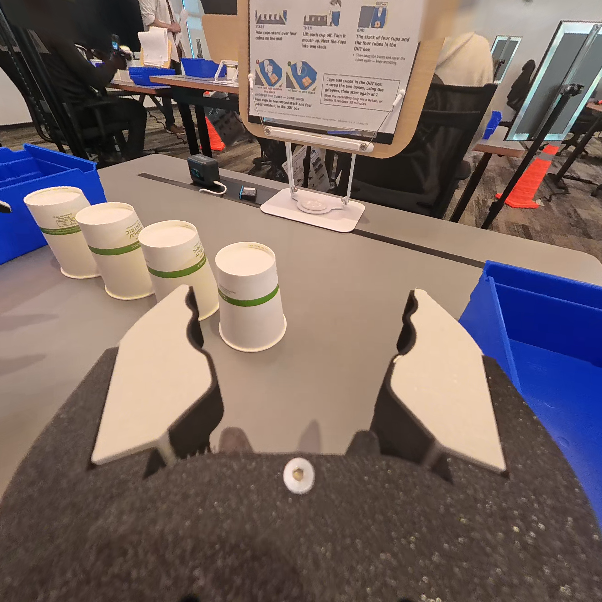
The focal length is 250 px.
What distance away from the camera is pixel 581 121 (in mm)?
3230

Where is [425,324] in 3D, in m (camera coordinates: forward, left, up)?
(0.096, -0.048, -0.009)

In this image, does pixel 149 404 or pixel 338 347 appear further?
pixel 338 347

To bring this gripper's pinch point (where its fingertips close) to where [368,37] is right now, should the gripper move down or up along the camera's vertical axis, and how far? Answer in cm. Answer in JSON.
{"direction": "up", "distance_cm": 39.3}

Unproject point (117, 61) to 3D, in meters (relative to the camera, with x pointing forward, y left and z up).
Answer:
(1.920, 1.396, 1.818)

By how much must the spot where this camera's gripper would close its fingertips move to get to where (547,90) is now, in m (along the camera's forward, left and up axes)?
(0.727, -0.850, 0.717)

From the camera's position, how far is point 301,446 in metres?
0.241

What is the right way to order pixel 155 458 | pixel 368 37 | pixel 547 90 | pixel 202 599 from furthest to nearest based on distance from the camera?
1. pixel 547 90
2. pixel 368 37
3. pixel 155 458
4. pixel 202 599

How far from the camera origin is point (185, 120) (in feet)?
7.582

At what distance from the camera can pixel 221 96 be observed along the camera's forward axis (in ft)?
6.163

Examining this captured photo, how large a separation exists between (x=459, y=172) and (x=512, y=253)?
2.569 feet

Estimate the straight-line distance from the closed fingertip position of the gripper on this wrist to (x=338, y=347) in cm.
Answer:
20.1

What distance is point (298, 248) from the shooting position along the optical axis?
19.11 inches

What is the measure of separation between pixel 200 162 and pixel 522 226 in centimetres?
284.1

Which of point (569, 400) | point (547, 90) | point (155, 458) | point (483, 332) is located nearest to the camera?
point (155, 458)

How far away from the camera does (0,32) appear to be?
123.7 centimetres

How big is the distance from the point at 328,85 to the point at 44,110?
7.040 feet

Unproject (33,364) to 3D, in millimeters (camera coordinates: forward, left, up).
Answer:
(283, 300, -72)

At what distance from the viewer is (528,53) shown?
3904 millimetres

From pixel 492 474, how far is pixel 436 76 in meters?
1.250

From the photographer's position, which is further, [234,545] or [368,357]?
[368,357]

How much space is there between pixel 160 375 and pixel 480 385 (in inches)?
3.66

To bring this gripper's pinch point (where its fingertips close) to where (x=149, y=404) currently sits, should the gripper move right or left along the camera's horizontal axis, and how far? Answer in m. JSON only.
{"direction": "left", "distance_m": 0.039}

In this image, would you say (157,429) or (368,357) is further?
(368,357)

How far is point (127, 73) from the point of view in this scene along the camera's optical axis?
6.740 feet

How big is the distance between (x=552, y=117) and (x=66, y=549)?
1428mm

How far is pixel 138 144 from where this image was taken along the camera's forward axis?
2312 mm
